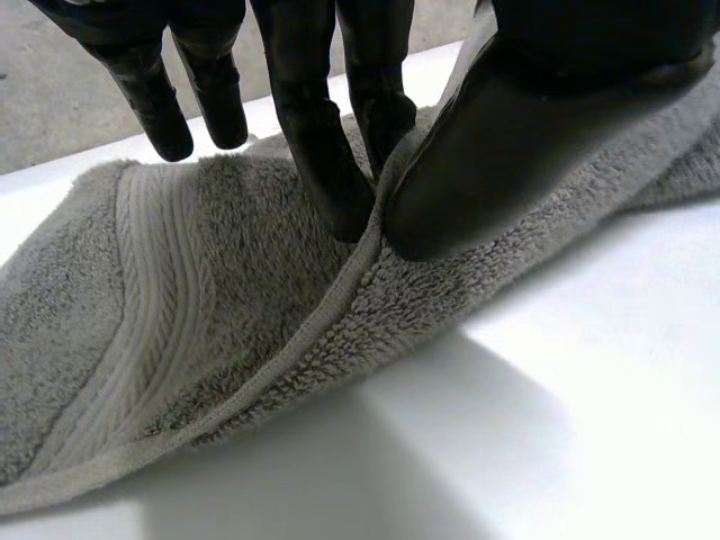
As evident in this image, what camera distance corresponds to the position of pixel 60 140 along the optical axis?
54.7 cm

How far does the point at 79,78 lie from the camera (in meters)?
0.54

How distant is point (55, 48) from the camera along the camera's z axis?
1.687 feet

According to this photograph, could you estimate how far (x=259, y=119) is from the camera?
1.792 ft

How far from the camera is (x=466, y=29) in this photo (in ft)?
2.64

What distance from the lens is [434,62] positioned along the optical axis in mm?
675

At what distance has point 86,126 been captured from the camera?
1.827 feet

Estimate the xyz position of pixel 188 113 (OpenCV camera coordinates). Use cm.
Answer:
(-24.1, -22.5, 61.4)

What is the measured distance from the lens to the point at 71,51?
523 mm

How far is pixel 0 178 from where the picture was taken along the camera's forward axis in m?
0.51
